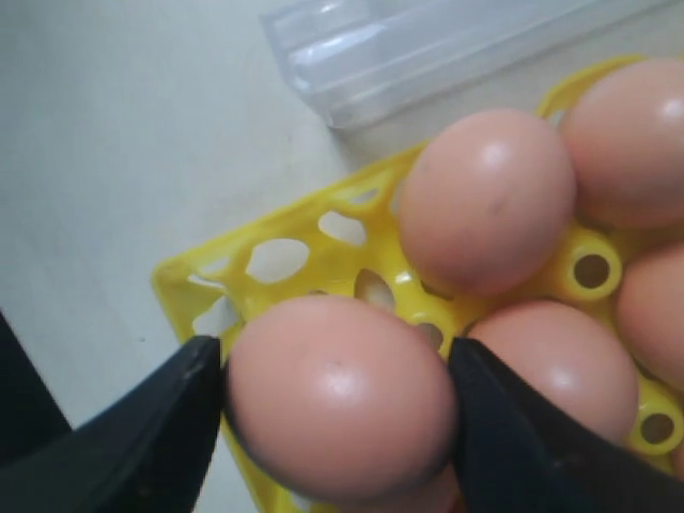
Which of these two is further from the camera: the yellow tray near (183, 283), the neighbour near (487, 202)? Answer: The yellow tray is further away.
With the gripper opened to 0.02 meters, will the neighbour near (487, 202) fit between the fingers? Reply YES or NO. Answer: NO
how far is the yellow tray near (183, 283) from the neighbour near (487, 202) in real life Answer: approx 10.6 centimeters
